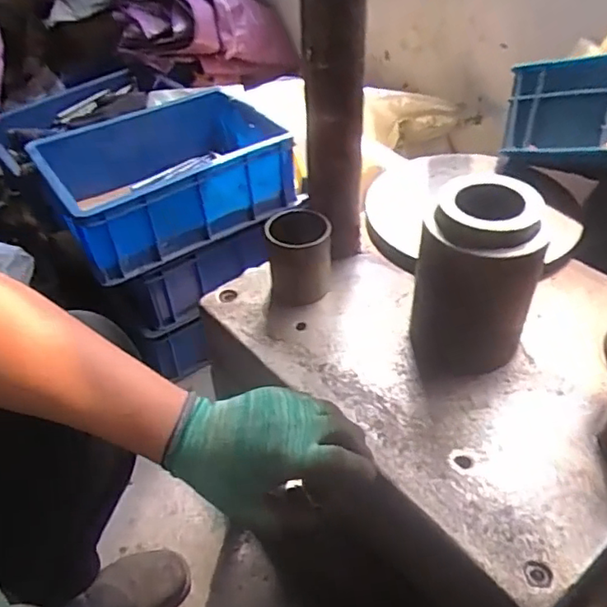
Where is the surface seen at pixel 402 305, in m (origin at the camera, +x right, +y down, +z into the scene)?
(0.112, 0.003, 0.669)

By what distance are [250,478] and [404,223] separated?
1.851ft

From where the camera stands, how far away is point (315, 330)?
0.646 m

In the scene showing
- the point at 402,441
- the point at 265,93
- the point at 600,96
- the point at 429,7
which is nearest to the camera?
the point at 402,441

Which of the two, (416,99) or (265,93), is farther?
(265,93)

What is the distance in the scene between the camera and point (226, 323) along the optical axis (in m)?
0.665

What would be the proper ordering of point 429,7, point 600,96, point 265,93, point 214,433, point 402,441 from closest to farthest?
point 214,433
point 402,441
point 600,96
point 429,7
point 265,93

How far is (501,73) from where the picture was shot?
1256mm

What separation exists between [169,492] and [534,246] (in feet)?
2.423

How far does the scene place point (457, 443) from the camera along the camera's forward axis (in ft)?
1.745

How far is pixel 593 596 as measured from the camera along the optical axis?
19.96 inches

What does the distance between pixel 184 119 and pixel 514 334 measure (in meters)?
0.796

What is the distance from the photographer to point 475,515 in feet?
1.590

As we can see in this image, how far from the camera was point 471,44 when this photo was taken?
1189 millimetres

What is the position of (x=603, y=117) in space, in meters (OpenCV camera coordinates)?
(0.361, -0.224, 0.716)

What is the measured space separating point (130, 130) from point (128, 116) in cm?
2.8

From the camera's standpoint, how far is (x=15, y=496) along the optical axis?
54.1cm

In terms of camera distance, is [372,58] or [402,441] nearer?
[402,441]

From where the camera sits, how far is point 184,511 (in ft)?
3.170

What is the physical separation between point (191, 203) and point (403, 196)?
1.122 ft

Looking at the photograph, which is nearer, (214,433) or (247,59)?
(214,433)

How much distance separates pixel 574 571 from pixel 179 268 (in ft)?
2.525

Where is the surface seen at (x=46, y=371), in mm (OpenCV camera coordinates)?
(-202, 54, 463)
